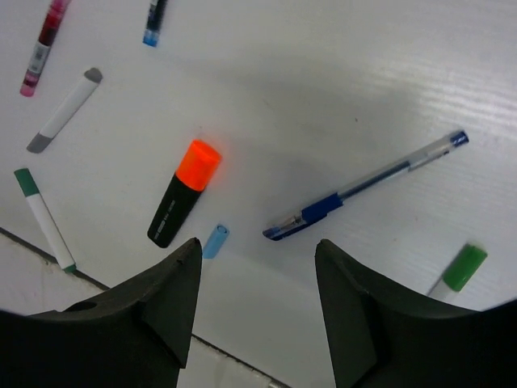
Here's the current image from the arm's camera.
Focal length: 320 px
Which way the blue pen at (292, 224) moves to reach the red pen at (51, 31), left or right in the image: left.
the on-screen vertical direction for getting the red pen at (51, 31) to the blue pen at (292, 224) is down
